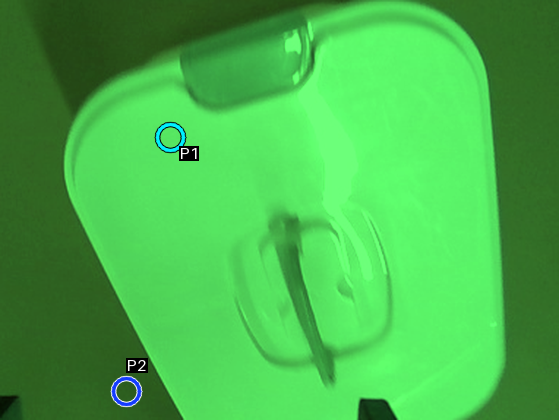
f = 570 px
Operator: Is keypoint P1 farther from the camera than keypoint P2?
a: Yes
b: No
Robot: b
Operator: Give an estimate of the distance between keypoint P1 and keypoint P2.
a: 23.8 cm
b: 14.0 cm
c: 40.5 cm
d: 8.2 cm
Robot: c
